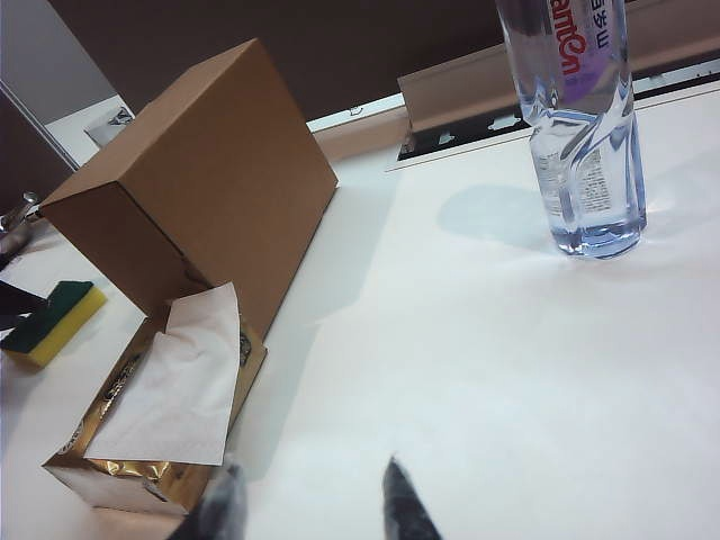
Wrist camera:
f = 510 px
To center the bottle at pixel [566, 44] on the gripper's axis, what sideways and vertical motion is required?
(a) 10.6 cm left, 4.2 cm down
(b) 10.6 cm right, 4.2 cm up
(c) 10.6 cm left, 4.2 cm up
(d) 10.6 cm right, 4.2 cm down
b
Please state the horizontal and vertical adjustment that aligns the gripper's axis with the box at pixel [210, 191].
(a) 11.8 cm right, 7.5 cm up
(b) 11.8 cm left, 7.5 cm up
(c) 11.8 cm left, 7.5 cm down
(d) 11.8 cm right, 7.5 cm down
c
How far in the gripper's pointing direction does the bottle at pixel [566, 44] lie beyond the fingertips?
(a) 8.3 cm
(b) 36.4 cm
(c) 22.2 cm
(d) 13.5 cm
c
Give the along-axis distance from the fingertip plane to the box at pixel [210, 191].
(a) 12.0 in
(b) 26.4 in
a
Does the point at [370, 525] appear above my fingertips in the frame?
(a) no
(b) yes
a
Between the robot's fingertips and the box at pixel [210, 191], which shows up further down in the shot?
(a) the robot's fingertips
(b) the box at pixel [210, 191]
a
